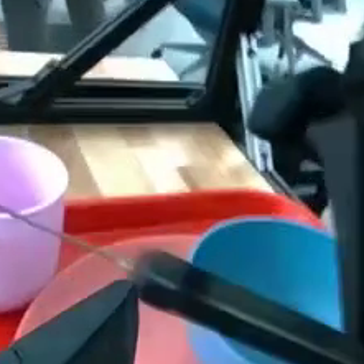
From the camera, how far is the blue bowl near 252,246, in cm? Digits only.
36.7
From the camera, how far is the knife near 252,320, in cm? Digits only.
12.2
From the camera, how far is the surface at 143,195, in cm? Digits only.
48.2
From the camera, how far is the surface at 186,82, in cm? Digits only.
67.6
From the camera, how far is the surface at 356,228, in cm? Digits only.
14.6
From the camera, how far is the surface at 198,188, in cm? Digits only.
53.9
